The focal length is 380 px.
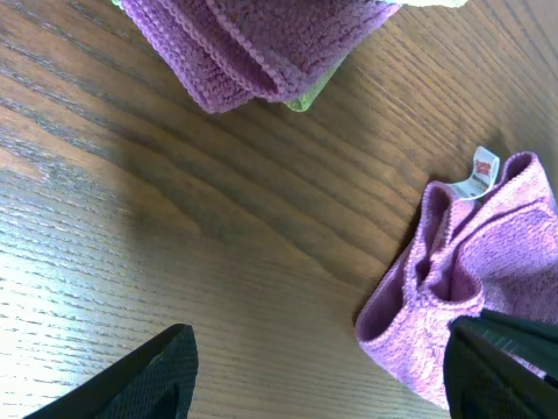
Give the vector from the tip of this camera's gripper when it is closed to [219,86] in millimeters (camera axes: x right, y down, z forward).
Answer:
(-29, -77, 41)

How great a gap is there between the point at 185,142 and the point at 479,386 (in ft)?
0.453

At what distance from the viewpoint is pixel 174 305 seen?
17.1cm

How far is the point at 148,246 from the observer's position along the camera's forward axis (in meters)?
0.164

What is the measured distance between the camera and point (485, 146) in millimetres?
242

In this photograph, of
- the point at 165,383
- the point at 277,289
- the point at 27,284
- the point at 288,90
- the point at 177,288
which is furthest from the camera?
the point at 277,289

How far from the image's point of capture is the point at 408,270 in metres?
0.207

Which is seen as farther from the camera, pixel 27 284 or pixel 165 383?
pixel 27 284

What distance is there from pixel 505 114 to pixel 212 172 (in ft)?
0.680

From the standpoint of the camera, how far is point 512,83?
0.808 ft

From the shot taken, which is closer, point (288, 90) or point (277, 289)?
point (288, 90)

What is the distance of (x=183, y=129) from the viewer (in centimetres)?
16.3

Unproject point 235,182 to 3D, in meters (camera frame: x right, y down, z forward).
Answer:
(-0.019, -0.012, 0.175)

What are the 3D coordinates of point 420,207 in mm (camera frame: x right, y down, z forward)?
(87, -1, 224)

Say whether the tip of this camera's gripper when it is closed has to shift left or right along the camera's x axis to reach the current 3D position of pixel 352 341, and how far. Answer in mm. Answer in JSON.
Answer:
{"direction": "right", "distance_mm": 34}

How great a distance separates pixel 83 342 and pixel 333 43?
151 millimetres

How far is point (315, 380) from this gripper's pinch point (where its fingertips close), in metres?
0.128

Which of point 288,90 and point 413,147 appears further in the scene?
point 413,147

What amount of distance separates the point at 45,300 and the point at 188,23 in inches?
4.50

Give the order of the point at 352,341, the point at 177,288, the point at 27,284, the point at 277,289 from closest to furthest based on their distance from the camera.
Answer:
the point at 27,284, the point at 177,288, the point at 277,289, the point at 352,341

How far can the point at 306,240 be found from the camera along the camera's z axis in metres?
0.194

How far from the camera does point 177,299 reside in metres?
0.171

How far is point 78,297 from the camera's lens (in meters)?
0.155

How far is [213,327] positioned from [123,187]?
7.4 centimetres

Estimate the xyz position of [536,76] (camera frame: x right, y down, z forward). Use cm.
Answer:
(18.8, -9.8, 25.7)

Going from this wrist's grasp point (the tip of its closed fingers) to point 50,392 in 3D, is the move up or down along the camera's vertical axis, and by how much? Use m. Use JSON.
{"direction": "down", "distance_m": 0.038}
